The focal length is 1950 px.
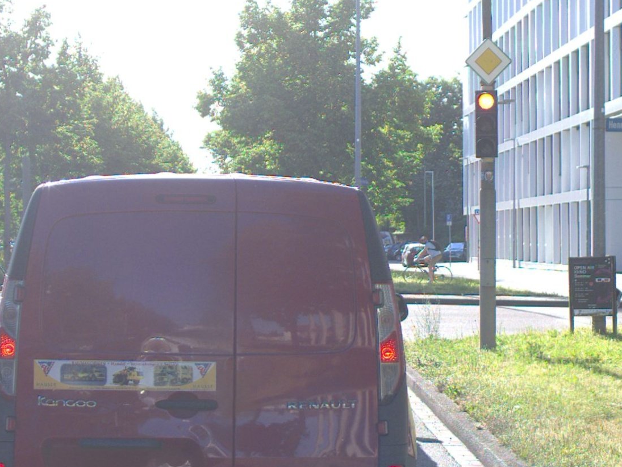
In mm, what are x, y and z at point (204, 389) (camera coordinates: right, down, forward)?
(-409, 592, 7444)

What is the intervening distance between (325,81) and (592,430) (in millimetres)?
53198

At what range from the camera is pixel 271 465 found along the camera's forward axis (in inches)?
292

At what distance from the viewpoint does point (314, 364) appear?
296 inches

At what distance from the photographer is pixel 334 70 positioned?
2629 inches

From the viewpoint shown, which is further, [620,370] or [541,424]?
[620,370]

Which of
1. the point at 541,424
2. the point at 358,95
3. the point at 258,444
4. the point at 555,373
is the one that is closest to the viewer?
the point at 258,444

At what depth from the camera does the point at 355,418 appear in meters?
7.50

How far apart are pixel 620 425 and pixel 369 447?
7325mm

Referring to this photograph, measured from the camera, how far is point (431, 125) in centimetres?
6883

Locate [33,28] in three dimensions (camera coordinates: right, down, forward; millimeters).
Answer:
(-9683, -7107, 67973)

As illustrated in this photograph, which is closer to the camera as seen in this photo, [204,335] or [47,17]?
[204,335]

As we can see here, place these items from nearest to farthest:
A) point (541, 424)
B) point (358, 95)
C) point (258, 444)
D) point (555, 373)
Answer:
1. point (258, 444)
2. point (541, 424)
3. point (555, 373)
4. point (358, 95)

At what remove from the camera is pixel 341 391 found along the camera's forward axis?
748 centimetres

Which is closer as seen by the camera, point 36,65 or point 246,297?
point 246,297

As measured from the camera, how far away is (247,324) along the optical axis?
7.45 meters

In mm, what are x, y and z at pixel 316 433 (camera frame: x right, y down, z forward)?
(19, 766, 7498)

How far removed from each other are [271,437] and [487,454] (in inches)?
266

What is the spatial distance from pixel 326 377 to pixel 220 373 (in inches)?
16.1

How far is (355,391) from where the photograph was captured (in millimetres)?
7494

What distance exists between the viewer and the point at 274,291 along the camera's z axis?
749 cm

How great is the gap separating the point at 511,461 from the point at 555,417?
248 centimetres

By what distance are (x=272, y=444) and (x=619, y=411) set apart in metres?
8.10
